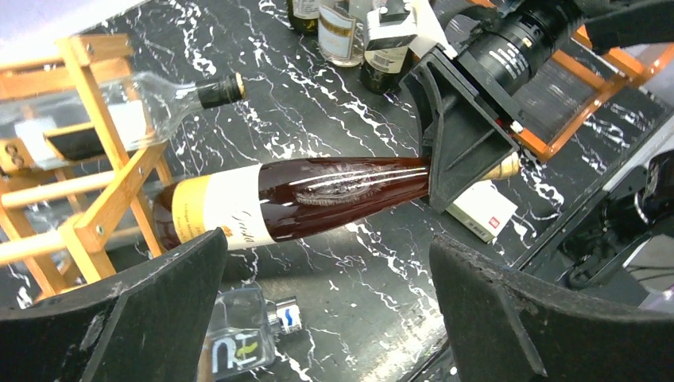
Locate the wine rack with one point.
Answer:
[99,199]

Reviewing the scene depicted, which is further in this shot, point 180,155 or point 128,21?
point 128,21

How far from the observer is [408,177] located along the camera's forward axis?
291mm

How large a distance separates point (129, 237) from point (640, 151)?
725mm

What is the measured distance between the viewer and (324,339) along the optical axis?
1.349ft

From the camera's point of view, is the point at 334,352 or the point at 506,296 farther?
the point at 334,352

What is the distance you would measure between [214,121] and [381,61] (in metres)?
0.256

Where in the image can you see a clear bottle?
(135, 103)

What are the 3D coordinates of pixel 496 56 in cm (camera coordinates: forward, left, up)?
(26.7, -13.0, 10.8)

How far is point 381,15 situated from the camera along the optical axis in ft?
0.906

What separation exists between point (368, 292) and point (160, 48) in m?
0.497

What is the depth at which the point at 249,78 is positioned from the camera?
538 mm

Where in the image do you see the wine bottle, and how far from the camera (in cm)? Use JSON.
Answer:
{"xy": [318, 191], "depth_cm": 28.8}

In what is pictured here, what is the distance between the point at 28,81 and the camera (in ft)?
1.115

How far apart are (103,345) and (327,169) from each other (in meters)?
0.233

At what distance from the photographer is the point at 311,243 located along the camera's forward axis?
0.451m

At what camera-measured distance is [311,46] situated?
56.6 centimetres

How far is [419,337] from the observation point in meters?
0.417

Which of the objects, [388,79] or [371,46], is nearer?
[371,46]

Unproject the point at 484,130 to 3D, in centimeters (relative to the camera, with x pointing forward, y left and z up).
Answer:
(27.0, -12.1, 5.0)
